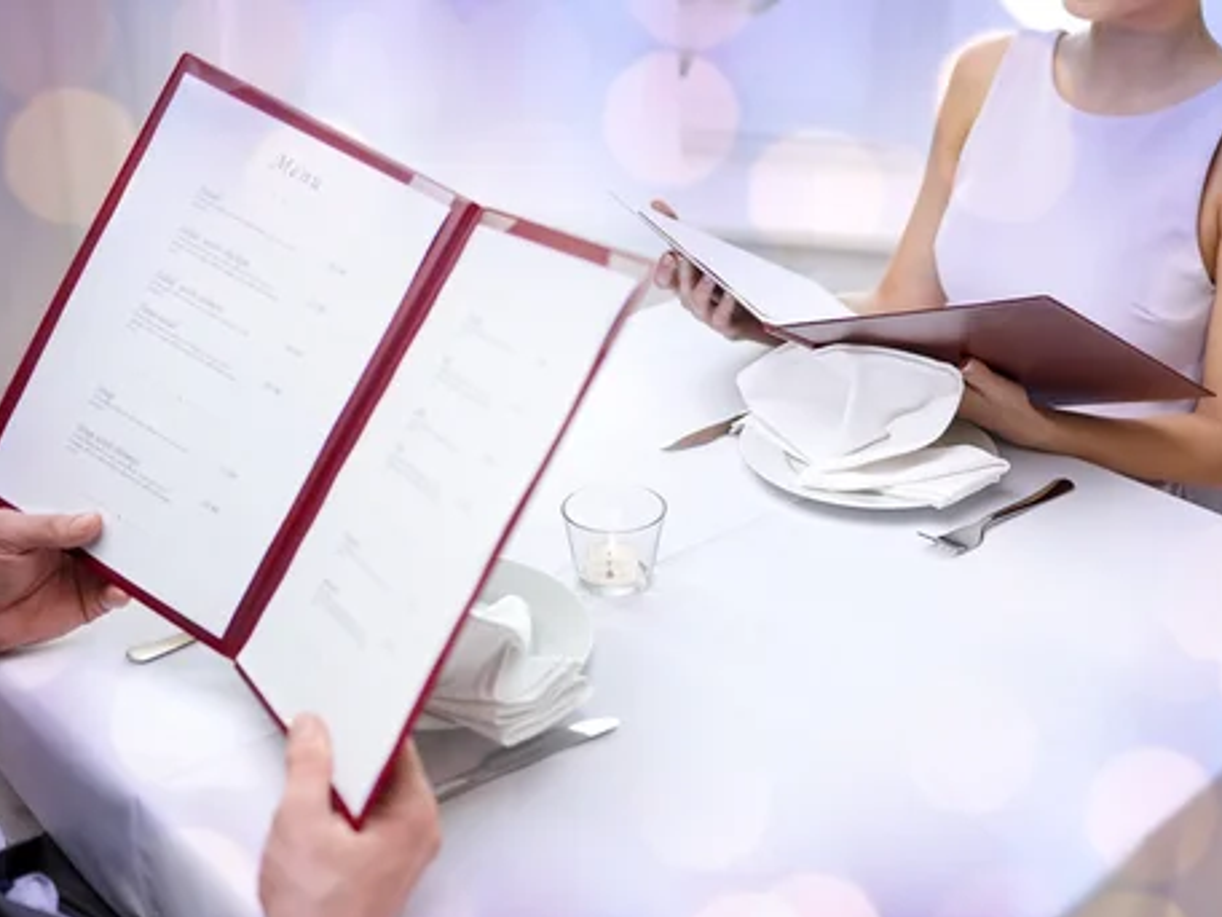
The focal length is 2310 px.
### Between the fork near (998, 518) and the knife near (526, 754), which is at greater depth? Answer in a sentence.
In terms of distance to the camera, between the fork near (998, 518) and the knife near (526, 754) the larger belongs to the fork.

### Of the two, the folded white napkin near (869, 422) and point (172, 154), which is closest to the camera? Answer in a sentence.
Checking the folded white napkin near (869, 422) against point (172, 154), the one with less depth is point (172, 154).

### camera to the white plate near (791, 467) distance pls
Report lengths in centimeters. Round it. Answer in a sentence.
The camera is separated from the white plate near (791, 467) by 177 cm.

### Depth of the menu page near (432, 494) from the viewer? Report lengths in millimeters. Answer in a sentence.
Along the camera's viewing axis, the menu page near (432, 494) is 1294 mm out.

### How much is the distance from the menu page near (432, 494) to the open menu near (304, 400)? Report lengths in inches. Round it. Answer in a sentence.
The estimated distance from the open menu near (304, 400) to the menu page near (432, 494) is 7 in.

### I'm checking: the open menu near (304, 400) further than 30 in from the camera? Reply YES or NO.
YES

